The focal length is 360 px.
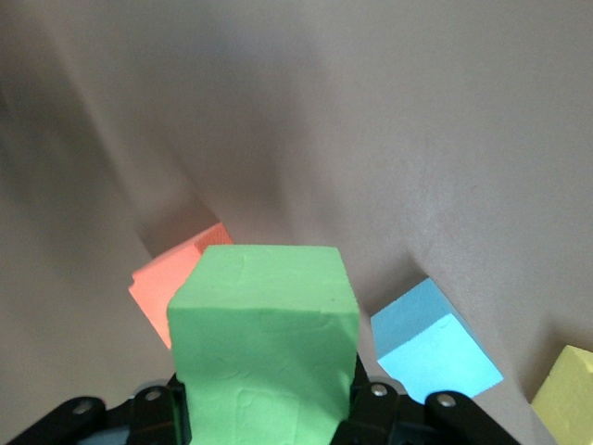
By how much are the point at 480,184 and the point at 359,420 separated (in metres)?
0.22

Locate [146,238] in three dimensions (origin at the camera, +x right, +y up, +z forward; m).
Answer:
(-0.127, -0.012, 0.298)

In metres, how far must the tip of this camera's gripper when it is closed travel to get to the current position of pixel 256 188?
0.14

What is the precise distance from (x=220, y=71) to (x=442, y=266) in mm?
222

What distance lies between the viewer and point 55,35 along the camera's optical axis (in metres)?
0.27

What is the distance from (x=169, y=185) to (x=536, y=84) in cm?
27.5

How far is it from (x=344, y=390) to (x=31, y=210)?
31.5cm

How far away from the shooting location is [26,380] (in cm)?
34.9

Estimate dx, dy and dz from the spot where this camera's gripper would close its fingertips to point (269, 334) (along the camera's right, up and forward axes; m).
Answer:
(0.002, 0.026, -0.055)

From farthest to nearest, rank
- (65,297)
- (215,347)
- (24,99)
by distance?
(65,297), (24,99), (215,347)

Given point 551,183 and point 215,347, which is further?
point 551,183

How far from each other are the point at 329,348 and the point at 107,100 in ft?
0.86

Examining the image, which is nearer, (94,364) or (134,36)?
(134,36)

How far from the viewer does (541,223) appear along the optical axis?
0.856 feet

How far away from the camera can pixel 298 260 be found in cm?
14.4

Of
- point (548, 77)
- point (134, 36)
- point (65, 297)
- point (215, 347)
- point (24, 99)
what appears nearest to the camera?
point (215, 347)

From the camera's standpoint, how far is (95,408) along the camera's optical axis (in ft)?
0.34

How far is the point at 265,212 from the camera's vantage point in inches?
11.10

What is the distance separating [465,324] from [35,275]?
0.36 m

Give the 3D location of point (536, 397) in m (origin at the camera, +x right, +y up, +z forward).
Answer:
(0.197, -0.144, 0.294)

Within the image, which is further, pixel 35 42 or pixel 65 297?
pixel 65 297

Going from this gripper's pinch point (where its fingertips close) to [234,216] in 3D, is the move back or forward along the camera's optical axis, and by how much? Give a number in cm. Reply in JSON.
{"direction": "forward", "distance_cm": 12.2}

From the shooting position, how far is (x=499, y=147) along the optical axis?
0.25 m

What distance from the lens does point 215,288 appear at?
4.66 inches

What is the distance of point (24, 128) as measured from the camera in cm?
28.7

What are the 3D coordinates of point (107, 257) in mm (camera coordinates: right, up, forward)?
(-164, -29, 307)

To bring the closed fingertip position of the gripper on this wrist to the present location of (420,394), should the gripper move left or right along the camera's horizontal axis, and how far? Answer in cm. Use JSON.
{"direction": "right", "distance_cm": 9.3}
